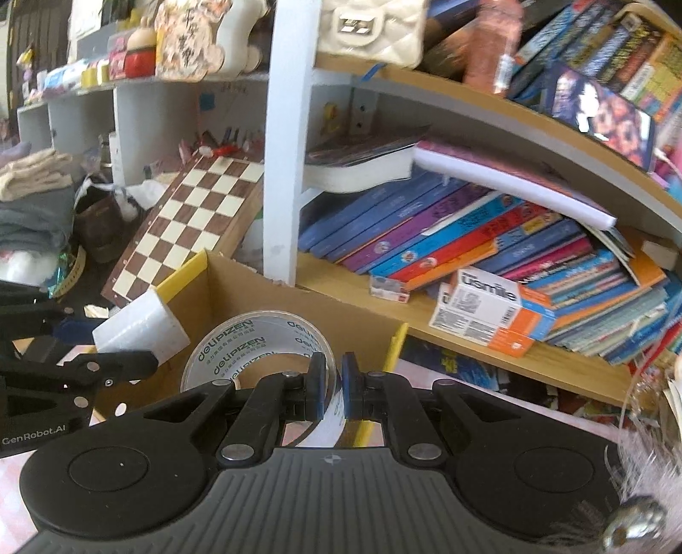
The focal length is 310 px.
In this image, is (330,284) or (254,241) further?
(254,241)

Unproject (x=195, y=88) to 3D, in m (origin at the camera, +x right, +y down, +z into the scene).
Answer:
(-0.311, -0.450, 0.586)

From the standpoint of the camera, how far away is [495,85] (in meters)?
0.22

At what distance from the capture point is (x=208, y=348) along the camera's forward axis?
152 millimetres

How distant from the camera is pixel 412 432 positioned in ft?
0.20

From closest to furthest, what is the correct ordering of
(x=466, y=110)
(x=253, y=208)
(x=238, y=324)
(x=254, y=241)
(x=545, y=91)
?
(x=238, y=324) < (x=545, y=91) < (x=466, y=110) < (x=253, y=208) < (x=254, y=241)

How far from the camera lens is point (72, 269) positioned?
0.35 m

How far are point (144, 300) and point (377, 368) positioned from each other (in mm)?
246

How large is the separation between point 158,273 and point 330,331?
0.23 m

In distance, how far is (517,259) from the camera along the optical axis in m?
0.36

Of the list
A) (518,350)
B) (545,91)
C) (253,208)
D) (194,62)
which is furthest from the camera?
(253,208)

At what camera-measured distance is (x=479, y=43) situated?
0.690 ft

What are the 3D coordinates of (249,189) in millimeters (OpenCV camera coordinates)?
(-106, -124, 401)

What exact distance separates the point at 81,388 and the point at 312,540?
0.435 ft

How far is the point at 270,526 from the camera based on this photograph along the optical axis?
37 mm

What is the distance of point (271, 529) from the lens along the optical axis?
3.6 cm

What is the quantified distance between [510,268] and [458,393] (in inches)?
13.48

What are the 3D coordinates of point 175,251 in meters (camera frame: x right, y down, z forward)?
(-0.197, -0.041, 0.372)

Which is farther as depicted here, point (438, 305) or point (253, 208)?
point (253, 208)

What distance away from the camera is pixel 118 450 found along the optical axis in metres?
0.05

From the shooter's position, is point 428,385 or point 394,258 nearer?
point 428,385

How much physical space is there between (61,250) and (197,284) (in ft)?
0.81

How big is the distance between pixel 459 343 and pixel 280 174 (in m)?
0.30
